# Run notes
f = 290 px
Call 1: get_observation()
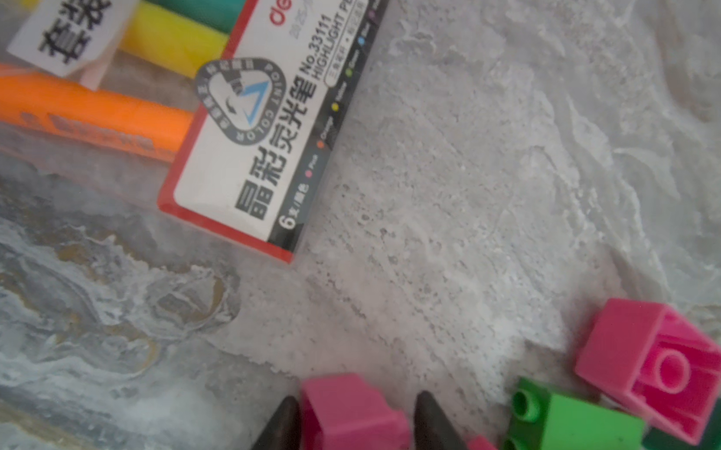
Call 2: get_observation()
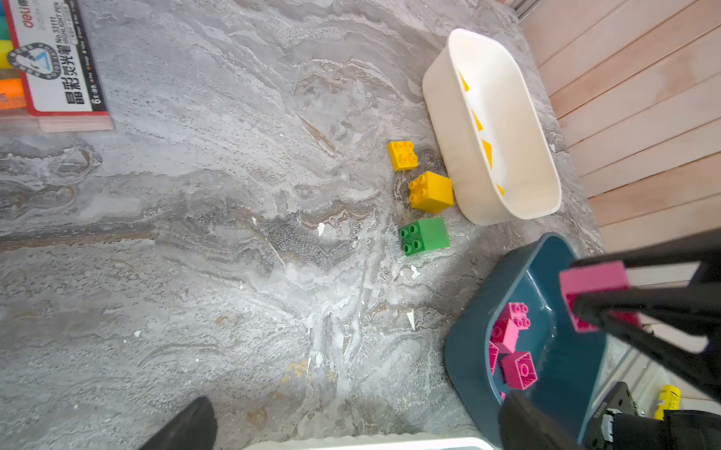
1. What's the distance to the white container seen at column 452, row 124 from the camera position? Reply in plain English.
The white container seen at column 452, row 124 sits 0.373 m from the camera.
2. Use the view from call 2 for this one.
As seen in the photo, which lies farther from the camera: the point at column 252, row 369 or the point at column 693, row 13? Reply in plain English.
Comparing the point at column 693, row 13 and the point at column 252, row 369, the more distant object is the point at column 693, row 13.
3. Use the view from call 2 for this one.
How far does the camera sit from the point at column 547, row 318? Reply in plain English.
In camera coordinates, the point at column 547, row 318 has a depth of 0.426 m.
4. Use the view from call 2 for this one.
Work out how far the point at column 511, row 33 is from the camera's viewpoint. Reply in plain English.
As far as I can tell, the point at column 511, row 33 is 0.648 m from the camera.
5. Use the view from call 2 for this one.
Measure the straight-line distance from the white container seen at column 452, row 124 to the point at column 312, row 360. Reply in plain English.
The Euclidean distance from the white container seen at column 452, row 124 to the point at column 312, row 360 measures 0.303 m.
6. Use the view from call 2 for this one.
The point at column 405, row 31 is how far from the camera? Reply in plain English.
As far as I can tell, the point at column 405, row 31 is 0.443 m from the camera.
